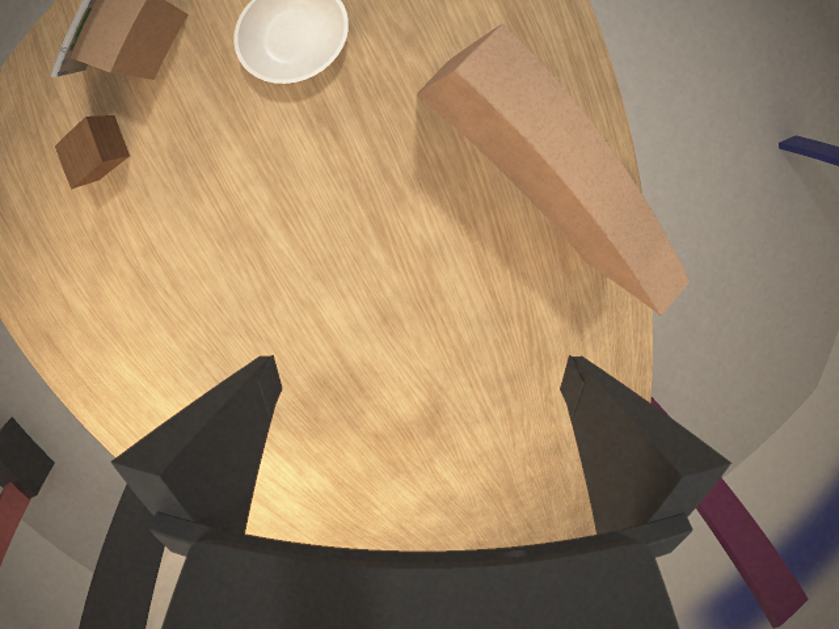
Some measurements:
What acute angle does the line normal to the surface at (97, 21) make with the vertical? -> 0 deg
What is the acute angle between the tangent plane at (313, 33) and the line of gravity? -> 90 deg
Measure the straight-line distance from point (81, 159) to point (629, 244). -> 15.7 inches
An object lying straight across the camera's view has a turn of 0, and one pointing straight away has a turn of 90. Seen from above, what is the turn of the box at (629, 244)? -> 41 deg
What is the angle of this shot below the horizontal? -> 60 deg
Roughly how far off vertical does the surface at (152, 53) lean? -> 0 deg
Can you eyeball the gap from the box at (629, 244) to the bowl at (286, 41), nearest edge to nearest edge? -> 2.5 inches
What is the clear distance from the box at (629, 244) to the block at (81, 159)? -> 9.6 inches
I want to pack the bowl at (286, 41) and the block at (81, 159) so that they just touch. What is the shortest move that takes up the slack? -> 4.9 inches
